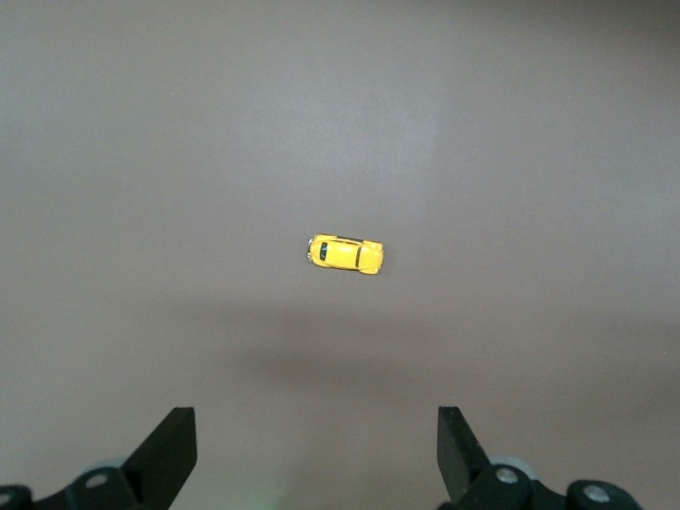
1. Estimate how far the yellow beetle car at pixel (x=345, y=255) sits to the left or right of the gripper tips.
Looks like 13mm right.
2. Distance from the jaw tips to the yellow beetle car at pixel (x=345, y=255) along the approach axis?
421mm along the approach axis.
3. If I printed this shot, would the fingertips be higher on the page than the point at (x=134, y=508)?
Yes.
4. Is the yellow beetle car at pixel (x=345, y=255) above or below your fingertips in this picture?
In the picture, the yellow beetle car at pixel (x=345, y=255) is above the fingertips.
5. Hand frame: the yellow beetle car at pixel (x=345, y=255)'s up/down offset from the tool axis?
Target offset 31mm up.
